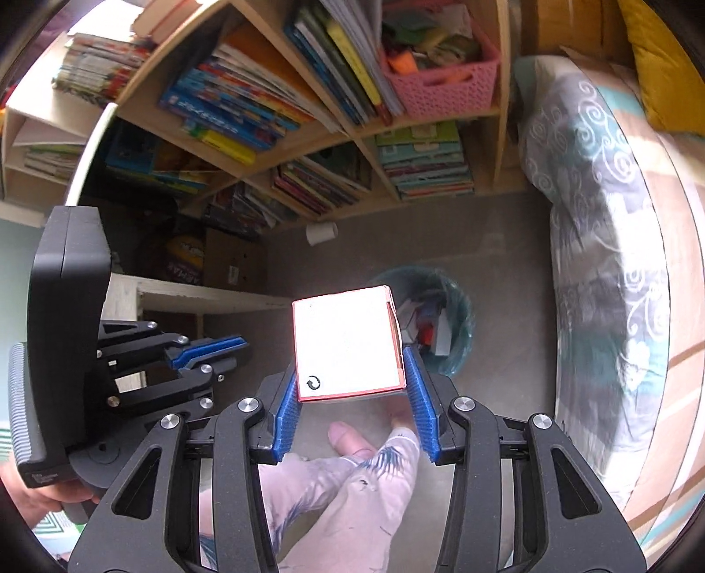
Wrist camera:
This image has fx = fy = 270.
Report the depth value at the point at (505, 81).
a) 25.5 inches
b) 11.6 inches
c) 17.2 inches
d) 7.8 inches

b) 11.6 inches

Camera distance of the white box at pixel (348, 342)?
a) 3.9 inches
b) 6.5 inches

a) 3.9 inches

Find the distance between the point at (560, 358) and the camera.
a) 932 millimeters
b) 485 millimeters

b) 485 millimeters

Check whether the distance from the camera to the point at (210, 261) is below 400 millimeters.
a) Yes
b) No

b) No

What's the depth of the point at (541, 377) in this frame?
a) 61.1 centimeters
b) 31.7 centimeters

a) 61.1 centimeters

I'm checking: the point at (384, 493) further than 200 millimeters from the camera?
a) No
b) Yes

b) Yes

